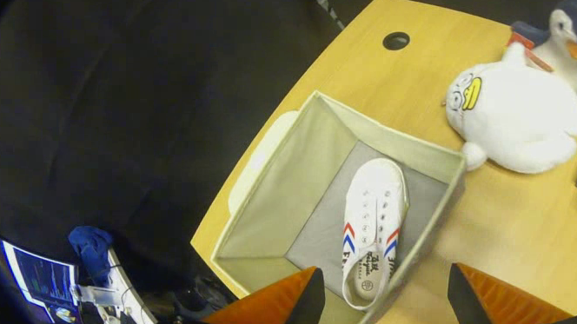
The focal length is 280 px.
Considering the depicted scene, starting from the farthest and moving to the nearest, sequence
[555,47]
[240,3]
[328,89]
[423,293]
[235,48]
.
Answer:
[235,48], [240,3], [328,89], [423,293], [555,47]

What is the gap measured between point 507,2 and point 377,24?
30.0 cm

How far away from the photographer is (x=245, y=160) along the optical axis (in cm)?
59.2

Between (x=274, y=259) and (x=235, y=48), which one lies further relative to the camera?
(x=235, y=48)

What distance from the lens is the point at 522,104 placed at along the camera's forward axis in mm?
236

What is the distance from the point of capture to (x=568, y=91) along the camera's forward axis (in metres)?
0.21

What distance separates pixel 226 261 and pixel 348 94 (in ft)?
1.30

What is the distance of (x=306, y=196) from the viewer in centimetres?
42.2

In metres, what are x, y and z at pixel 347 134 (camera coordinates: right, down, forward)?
(0.087, -0.048, 0.421)

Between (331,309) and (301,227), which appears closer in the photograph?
(331,309)

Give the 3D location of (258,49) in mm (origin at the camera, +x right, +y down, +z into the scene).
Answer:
(-124, -421, 886)

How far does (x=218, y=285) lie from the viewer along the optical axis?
35.42 inches

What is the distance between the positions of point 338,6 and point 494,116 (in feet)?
2.64

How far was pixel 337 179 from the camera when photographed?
17.92 inches

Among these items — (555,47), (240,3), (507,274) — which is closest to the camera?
(555,47)

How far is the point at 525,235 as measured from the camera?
0.28m

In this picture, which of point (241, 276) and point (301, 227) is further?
point (301, 227)

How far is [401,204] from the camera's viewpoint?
362 millimetres

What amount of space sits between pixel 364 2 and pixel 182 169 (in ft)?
2.84

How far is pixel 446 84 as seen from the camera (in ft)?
1.39

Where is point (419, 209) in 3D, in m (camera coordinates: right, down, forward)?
(0.182, 0.080, 0.368)

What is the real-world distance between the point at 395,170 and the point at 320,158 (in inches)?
4.29

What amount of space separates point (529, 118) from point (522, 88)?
0.147 feet
